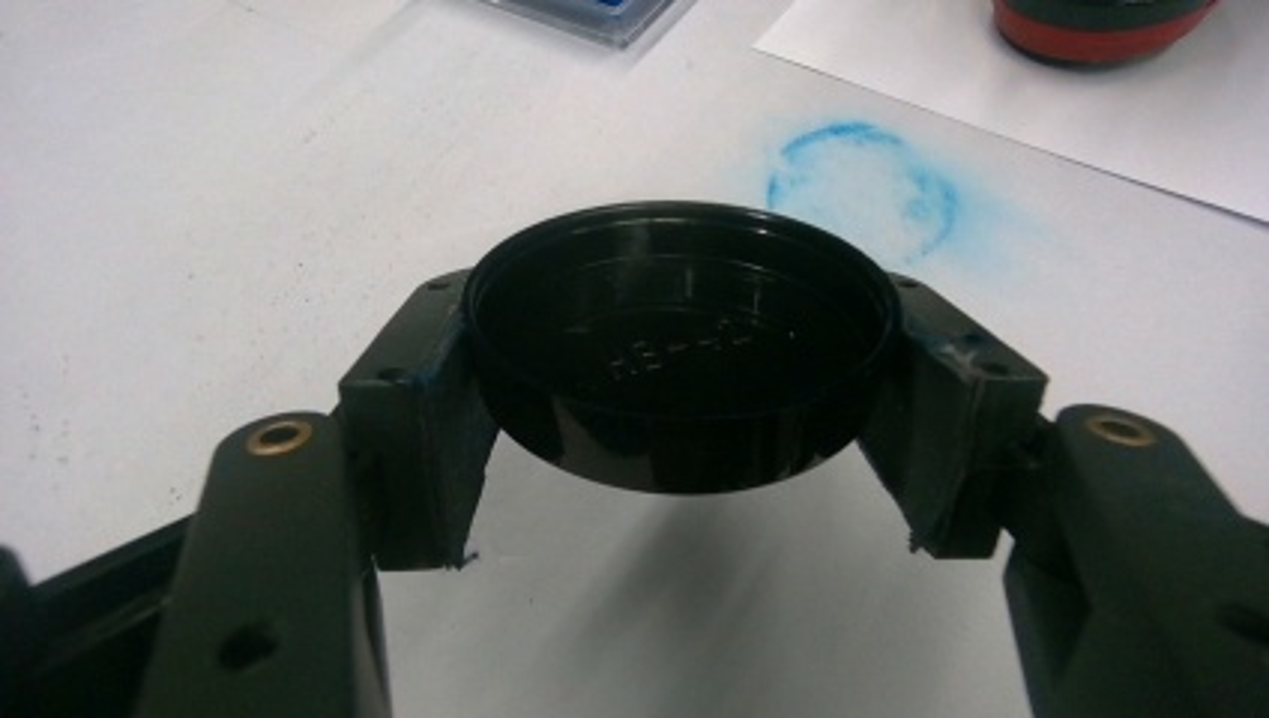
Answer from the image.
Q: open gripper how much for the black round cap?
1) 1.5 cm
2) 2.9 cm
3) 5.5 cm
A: 3
